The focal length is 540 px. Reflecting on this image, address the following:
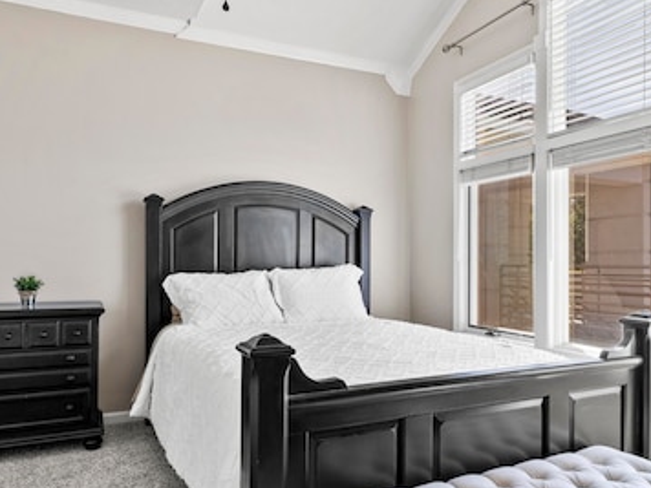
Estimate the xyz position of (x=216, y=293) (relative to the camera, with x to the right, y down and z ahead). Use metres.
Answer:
(-0.72, 0.33, 3.54)

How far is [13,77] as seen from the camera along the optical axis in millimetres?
3513

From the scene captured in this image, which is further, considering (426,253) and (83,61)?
(426,253)

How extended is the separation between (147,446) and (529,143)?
3.09 metres

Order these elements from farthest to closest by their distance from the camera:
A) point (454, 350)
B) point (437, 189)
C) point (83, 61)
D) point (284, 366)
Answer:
point (437, 189)
point (83, 61)
point (454, 350)
point (284, 366)

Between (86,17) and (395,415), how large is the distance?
3.44 meters

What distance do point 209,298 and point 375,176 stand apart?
76.5 inches

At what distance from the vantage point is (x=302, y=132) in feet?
14.5

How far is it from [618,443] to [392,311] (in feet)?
8.40

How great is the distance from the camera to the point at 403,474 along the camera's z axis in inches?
70.2

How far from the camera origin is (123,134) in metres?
3.80

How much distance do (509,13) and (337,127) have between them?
1.55 metres

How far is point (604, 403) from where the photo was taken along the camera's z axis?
7.16ft

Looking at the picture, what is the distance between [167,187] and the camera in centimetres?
392

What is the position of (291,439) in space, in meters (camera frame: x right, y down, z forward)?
(-0.10, 0.60, 1.63)

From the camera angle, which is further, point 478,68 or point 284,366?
point 478,68

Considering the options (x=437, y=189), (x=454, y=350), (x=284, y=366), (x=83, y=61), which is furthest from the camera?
(x=437, y=189)

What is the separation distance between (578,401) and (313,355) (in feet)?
3.59

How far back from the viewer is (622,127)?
2927 mm

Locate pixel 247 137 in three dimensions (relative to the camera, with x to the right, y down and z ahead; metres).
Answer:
(-0.60, -0.82, 4.21)

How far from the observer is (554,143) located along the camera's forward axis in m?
3.34

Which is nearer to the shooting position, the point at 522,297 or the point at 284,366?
the point at 284,366

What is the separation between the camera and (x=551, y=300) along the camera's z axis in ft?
11.1
